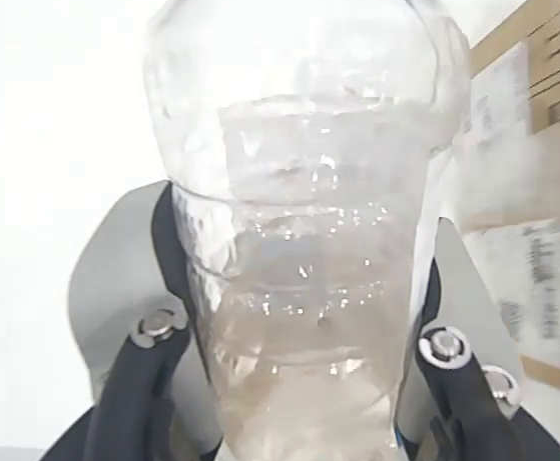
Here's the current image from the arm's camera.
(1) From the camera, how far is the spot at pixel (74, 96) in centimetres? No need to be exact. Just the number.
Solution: 37
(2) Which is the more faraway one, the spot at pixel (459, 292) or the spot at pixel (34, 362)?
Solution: spot at pixel (34, 362)
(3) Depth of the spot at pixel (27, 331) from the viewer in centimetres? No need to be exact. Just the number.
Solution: 36
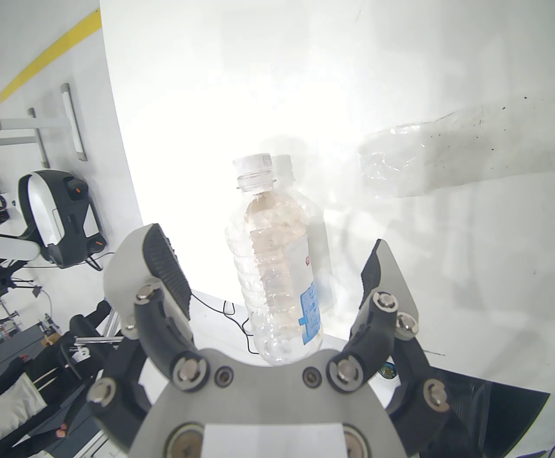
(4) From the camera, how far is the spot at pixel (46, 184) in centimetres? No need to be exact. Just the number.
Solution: 122
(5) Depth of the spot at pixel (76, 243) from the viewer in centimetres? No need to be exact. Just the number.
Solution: 138
